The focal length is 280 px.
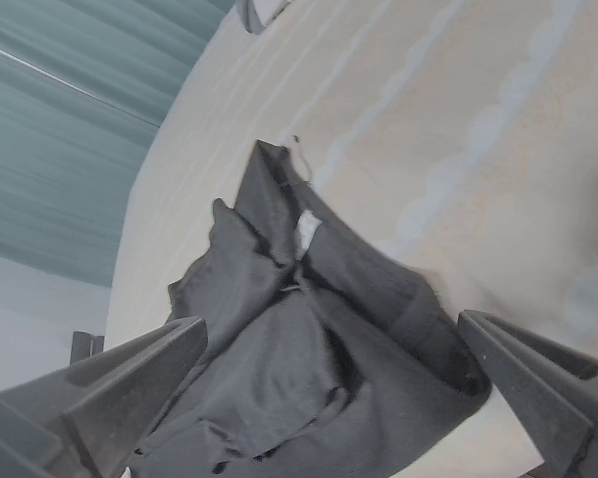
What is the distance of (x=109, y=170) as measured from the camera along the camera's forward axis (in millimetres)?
1620

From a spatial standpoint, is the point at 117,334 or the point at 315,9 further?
the point at 117,334

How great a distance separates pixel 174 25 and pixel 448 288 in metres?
1.717

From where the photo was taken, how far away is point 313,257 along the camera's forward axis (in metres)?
0.175

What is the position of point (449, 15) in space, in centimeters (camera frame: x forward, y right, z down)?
(12.4, 9.7, -14.1)

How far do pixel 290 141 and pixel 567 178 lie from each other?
20.3cm

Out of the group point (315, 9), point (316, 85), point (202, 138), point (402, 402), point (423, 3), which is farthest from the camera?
point (202, 138)

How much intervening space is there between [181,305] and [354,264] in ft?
0.723

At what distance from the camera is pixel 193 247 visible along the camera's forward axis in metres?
0.353

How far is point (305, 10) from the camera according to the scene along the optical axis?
286mm

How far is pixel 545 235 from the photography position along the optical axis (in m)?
0.080

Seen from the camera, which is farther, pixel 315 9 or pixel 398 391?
pixel 315 9

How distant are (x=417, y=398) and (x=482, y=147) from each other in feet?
0.357

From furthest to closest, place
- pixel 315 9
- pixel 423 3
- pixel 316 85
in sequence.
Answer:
pixel 315 9 → pixel 316 85 → pixel 423 3

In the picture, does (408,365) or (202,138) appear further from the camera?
(202,138)

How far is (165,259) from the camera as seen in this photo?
1.501 feet

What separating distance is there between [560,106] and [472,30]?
0.077 meters

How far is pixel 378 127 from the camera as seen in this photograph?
157 millimetres

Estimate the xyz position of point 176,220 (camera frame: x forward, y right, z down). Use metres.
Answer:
(0.457, -0.209, -0.027)

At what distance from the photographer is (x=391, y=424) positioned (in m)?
0.102

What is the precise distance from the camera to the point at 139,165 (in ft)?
5.509

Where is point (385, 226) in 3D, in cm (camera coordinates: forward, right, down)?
(14.0, 4.5, -0.6)

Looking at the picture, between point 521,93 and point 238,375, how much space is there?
229 millimetres
